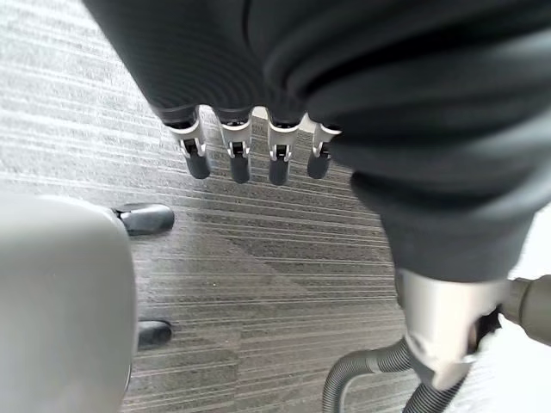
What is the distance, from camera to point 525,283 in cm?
22.0

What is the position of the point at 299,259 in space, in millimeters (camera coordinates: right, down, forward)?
(51, 100, 722)

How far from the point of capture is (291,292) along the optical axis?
728 mm

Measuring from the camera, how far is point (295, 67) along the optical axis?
64 millimetres

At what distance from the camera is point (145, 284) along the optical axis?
23.15 inches

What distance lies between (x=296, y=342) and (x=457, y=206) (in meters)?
0.770

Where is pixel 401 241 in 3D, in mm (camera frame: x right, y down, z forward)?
(41, 6, 91)

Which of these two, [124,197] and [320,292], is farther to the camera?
[320,292]

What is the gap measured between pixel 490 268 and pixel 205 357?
704 millimetres

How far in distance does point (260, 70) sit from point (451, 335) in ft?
0.545

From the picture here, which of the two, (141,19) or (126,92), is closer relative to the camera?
(141,19)

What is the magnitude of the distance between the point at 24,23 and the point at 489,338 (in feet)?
2.495

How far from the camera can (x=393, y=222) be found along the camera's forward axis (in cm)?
8.5

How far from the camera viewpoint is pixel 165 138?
1.848 feet

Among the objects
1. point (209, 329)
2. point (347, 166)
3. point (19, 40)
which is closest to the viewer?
point (347, 166)

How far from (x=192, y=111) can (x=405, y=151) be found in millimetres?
106

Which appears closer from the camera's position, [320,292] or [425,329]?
[425,329]

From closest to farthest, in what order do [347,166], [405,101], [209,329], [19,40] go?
[405,101], [347,166], [19,40], [209,329]

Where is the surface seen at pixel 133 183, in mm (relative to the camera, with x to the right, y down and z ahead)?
(-299, -78, 552)

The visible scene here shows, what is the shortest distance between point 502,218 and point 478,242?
1.2 cm

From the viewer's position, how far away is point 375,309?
0.848 meters

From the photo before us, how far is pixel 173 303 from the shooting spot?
61.6 centimetres

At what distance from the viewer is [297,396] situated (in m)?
0.787
